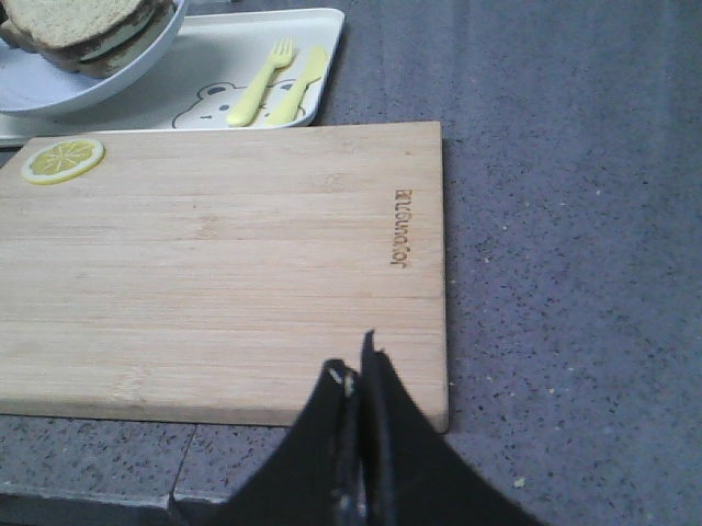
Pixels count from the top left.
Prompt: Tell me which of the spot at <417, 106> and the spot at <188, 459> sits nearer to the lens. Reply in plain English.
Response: The spot at <188, 459>, by the look of it.

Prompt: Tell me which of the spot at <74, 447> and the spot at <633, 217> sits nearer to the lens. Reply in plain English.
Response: The spot at <74, 447>, by the look of it.

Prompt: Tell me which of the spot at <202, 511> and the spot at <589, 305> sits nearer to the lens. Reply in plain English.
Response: The spot at <202, 511>, by the look of it.

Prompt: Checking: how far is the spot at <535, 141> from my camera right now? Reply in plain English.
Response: It's 16 in away.

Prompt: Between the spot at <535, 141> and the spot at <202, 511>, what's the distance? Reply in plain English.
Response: It comes to 13 in.

